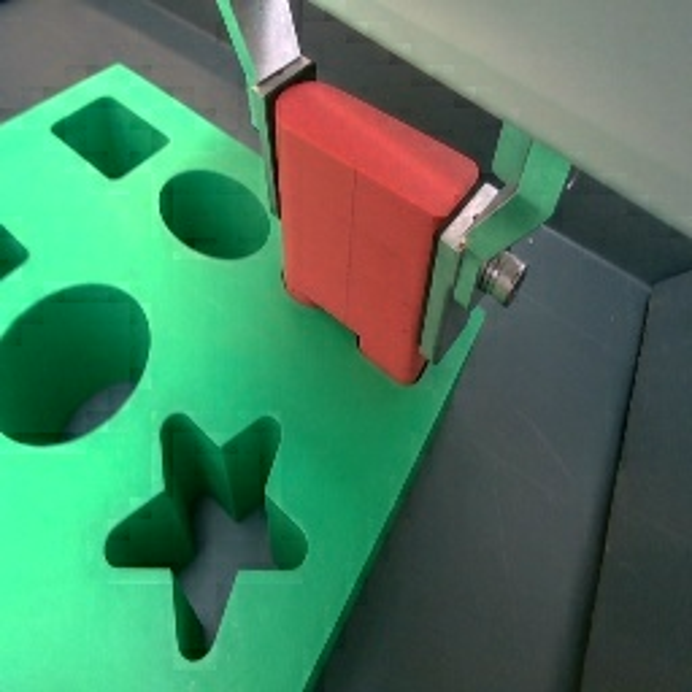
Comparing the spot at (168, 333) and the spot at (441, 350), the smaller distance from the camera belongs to the spot at (441, 350).
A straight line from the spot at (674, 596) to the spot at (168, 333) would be 18.7 cm long.
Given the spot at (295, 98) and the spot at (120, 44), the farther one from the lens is the spot at (120, 44).
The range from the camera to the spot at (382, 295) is 12.8 cm.
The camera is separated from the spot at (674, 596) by 14.2 cm.
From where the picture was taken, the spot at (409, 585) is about 16.2 cm away.
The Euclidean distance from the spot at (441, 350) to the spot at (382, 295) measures 2.2 cm.
